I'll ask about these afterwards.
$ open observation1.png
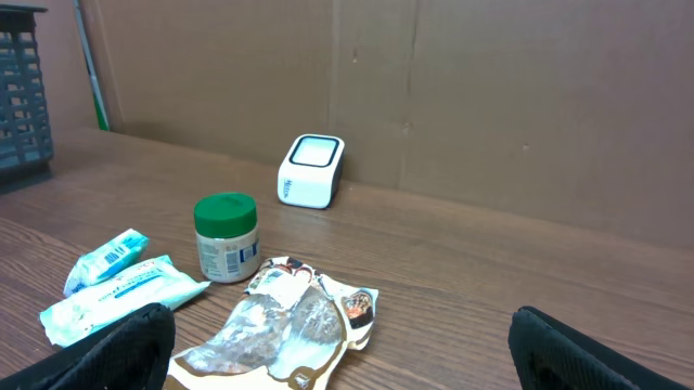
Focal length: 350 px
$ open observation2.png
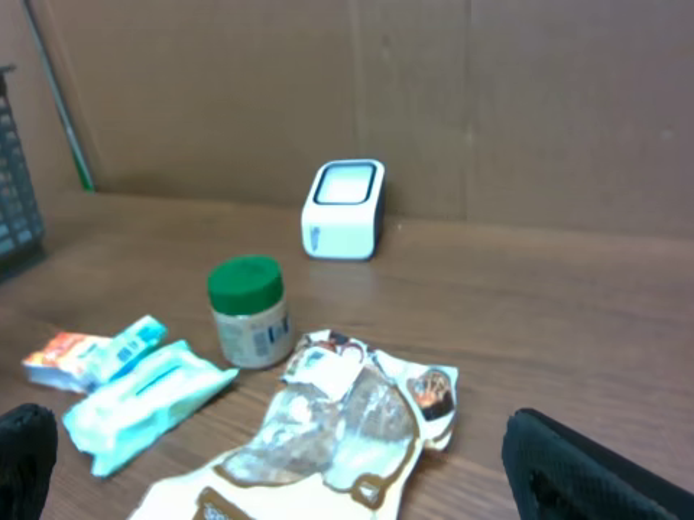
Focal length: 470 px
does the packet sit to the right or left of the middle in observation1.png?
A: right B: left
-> B
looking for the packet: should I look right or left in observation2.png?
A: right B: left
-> B
